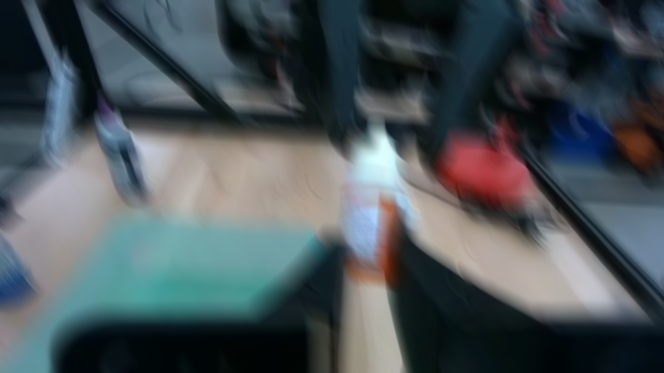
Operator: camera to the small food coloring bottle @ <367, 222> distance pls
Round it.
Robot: 10 centimeters
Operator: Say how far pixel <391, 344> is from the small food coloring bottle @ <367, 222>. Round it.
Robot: 24 centimeters
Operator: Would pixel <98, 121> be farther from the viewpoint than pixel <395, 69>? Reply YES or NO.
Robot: YES
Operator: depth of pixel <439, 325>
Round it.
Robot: 6 centimeters
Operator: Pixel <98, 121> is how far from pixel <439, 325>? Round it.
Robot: 65 centimeters
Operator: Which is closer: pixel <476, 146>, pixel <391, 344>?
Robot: Pixel <391, 344>
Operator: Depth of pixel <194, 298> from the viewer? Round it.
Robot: 31 centimeters
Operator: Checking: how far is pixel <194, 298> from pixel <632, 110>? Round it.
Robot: 285 centimeters
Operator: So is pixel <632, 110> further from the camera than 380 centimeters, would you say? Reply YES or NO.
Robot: NO
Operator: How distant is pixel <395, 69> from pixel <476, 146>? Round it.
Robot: 43 centimeters
